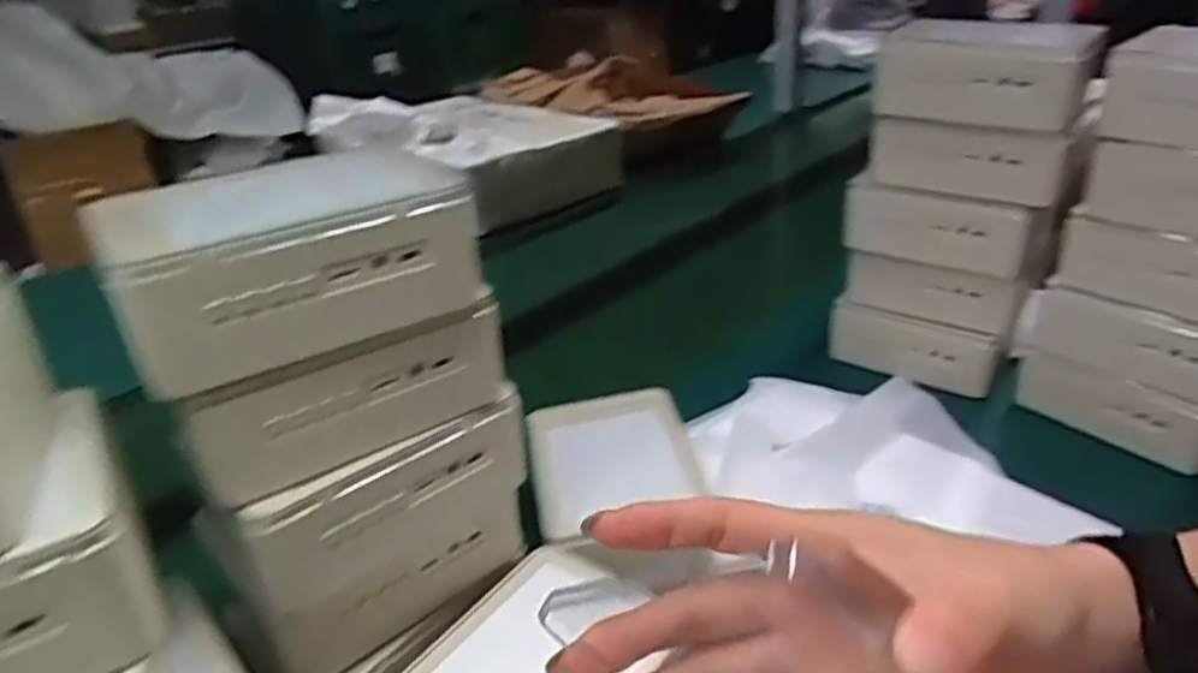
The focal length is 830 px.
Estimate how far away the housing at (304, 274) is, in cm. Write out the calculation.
Edges: (109, 305), (476, 216)
Real span: about 16.4 cm
Span in pixels = sqrt((476 - 109)^2 + (305 - 216)^2) = 378 px
Distance from the camera = focal length * real span / span in pixels = 830 * 16.4 / 378 = 36.0 cm
